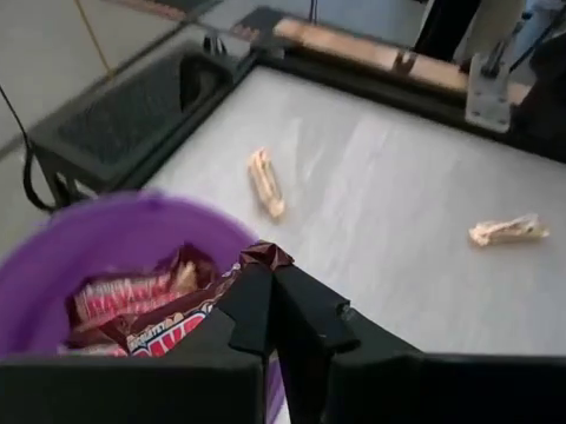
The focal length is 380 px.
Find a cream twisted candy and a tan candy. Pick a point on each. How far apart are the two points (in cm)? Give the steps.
Cream twisted candy: at (261, 169), depth ≈ 38.4 cm
Tan candy: at (522, 229), depth ≈ 35.3 cm
Offset across the image ≈ 25.0 cm
Depth offset = 38.4 - 35.3 = 3.1 cm
Straight-line distance = sqrt(offset across the image^2 + depth offset^2) = sqrt(25.0^2 + 3.1^2) = 25.2 cm
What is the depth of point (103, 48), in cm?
217.4
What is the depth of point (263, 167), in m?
0.388
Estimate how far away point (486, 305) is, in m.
0.315
